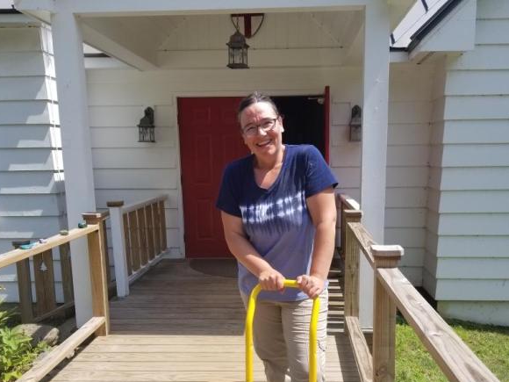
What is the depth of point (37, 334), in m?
4.148
